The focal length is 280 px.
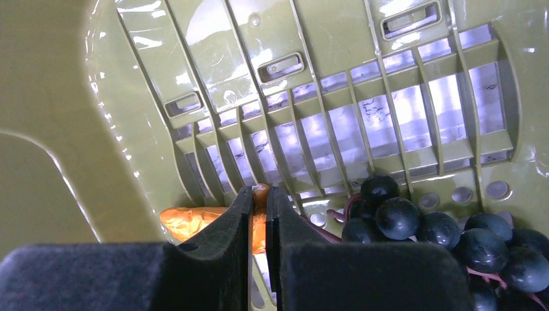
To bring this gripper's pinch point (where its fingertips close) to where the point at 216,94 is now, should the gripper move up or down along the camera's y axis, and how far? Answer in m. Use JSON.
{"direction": "up", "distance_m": 0.055}

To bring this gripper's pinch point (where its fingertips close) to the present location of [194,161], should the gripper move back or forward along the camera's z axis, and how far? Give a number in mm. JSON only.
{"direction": "forward", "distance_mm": 35}

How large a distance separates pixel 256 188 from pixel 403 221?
0.224 feet

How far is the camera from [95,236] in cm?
16.8

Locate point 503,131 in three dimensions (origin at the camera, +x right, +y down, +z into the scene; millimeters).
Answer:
(108, -12, 131)

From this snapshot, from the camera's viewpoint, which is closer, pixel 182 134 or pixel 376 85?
pixel 376 85

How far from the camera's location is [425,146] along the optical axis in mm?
143

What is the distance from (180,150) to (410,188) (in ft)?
0.461

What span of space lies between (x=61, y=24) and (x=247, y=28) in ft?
0.348

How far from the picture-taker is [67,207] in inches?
6.17

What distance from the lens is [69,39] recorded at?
0.534 ft

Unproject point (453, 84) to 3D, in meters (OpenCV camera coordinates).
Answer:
(0.083, -0.034, 0.131)

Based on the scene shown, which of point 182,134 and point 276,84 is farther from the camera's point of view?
point 182,134

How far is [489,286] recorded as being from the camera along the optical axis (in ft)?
0.428

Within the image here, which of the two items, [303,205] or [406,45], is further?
[303,205]

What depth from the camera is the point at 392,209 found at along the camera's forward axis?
0.122m

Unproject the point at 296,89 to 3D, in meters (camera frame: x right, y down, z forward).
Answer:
(0.011, -0.036, 0.151)

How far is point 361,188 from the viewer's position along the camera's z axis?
14.3 cm

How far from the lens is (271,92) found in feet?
0.509

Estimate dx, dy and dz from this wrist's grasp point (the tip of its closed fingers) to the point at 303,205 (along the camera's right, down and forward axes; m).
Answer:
(0.024, 0.011, 0.024)

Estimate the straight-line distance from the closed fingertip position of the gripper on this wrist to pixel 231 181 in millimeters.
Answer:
34

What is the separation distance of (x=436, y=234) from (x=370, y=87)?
74mm

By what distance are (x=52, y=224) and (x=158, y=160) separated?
0.217 ft

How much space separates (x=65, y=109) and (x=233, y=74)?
10.4 centimetres

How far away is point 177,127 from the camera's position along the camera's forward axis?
0.177m
